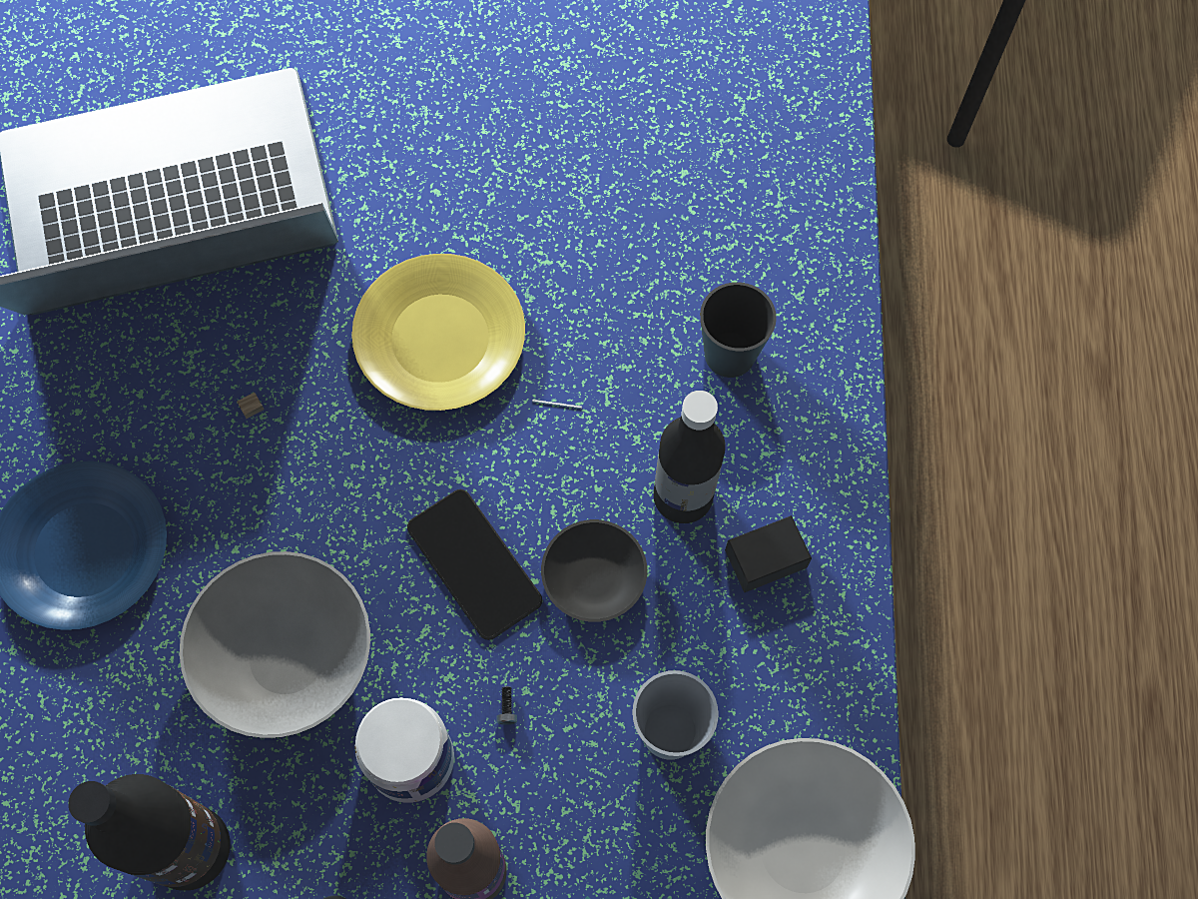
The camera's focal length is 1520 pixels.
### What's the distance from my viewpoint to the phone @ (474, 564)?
148 cm.

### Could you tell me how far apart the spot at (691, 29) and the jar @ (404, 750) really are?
88 cm.

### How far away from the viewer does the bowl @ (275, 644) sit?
145 cm.

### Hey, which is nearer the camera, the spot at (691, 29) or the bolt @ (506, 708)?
The bolt @ (506, 708).

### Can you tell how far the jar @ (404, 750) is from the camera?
133 cm.

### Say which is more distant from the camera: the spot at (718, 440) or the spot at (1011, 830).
The spot at (1011, 830).

